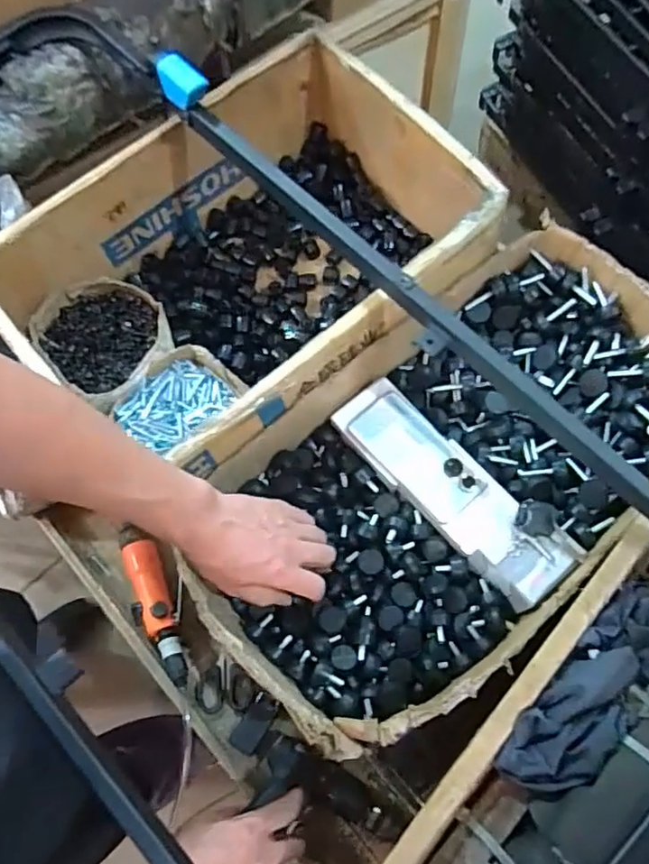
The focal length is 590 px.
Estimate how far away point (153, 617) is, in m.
0.700
